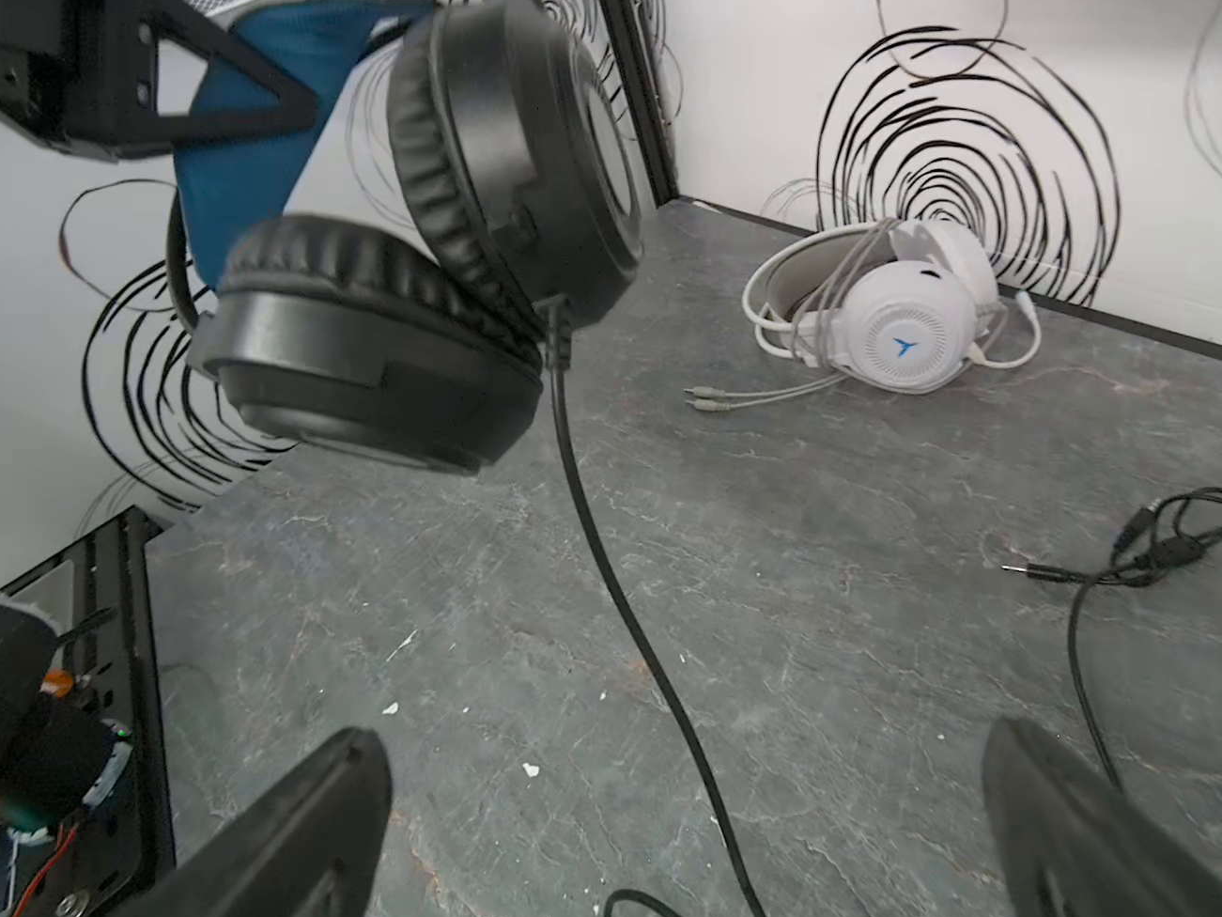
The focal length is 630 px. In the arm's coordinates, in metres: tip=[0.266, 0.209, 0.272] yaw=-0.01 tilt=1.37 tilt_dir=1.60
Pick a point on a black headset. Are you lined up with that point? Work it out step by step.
Black headset: pixel (362, 347)
Where the gripper would land if lowered straight down: below the image
Offset right in the image ≈ -0.085 m
Offset up in the image ≈ 0.104 m
Image right, in the arm's axes = (cos(yaw), sin(yaw)) = (cos(-0.01), sin(-0.01)) = (1.000, -0.010)
Image up, in the arm's axes = (-sin(yaw), cos(yaw)) = (0.010, 1.000)
Move = offset right × image right + offset up × image up = -0.085 × (1.000, -0.010) + 0.104 × (0.010, 1.000) = (-0.084, 0.105) m
Goal = tip + move = (0.266, 0.209) + (-0.084, 0.105) = (0.182, 0.314) m
Length of the move = √((-0.084)² + 0.105²) = 0.134 m
Lined up (within 0.02 m)? 0.134 ≥ 0.02, so no
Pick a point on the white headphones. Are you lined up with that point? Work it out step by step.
White headphones: pixel (901, 316)
Where the gripper would land if lowered straight down: below the image
Offset right in the image ≈ 0.132 m
Offset up in the image ≈ 0.349 m
Image right, in the arm's axes = (cos(yaw), sin(yaw)) = (cos(-0.01), sin(-0.01)) = (1.000, -0.010)
Image up, in the arm's axes = (-sin(yaw), cos(yaw)) = (0.010, 1.000)
Move = offset right × image right + offset up × image up = 0.132 × (1.000, -0.010) + 0.349 × (0.010, 1.000) = (0.135, 0.348) m
Goal = tip + move = (0.266, 0.209) + (0.135, 0.348) = (0.401, 0.557) m
Length of the move = √(0.135² + 0.348²) = 0.373 m
Lined up (within 0.02 m)? 0.373 ≥ 0.02, so no
